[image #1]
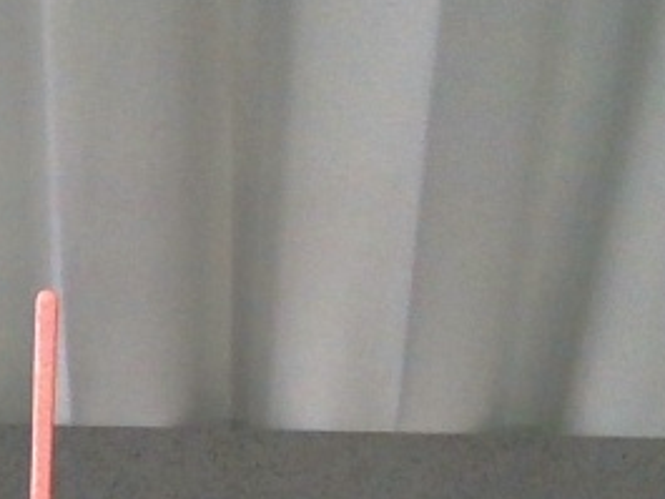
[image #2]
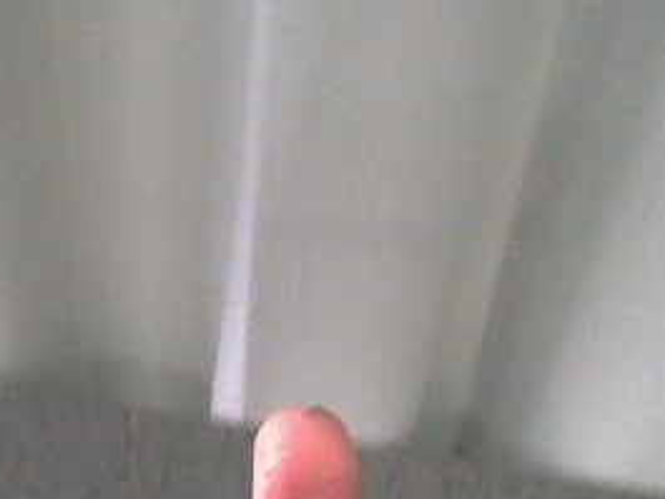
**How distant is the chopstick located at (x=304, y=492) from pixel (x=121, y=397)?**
40.9 cm

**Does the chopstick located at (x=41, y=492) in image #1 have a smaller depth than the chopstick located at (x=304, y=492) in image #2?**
Nope

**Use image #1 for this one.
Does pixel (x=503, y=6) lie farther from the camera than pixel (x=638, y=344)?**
Nope

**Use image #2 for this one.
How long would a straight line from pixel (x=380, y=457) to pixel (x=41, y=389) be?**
15.8 cm

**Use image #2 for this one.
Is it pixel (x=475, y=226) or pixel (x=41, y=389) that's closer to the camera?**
Pixel (x=475, y=226)

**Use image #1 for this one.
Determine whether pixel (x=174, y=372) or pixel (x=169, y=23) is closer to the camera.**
Pixel (x=169, y=23)

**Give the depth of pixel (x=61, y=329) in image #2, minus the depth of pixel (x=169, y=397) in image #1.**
-16.4 cm

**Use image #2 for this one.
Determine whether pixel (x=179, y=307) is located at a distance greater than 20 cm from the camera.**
Yep

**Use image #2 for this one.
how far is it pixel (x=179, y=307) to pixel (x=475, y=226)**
14.7 cm

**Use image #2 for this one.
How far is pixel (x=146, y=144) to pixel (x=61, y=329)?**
11.2 cm

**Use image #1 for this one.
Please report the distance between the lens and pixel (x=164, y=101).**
54.2 cm

